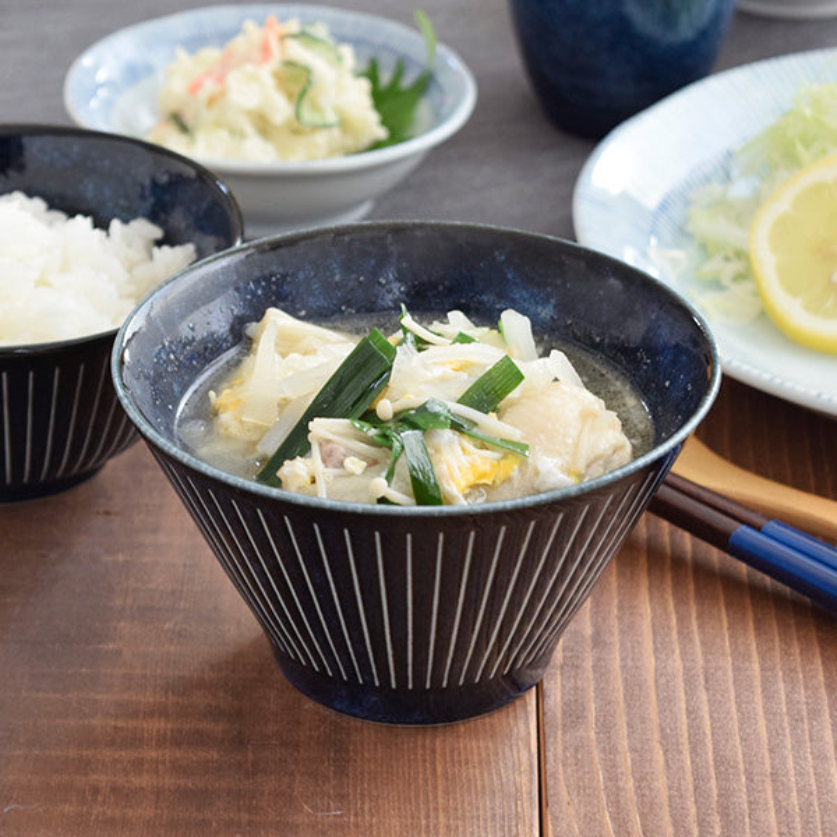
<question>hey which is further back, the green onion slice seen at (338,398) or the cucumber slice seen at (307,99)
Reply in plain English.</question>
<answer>The cucumber slice is further.</answer>
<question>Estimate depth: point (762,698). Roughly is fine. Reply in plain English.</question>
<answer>The camera is 0.39 meters from point (762,698).</answer>
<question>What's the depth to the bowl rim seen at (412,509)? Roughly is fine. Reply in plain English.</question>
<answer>Roughly 0.32 meters.</answer>
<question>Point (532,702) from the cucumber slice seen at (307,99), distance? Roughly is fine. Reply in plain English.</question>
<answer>Approximately 0.28 meters.</answer>
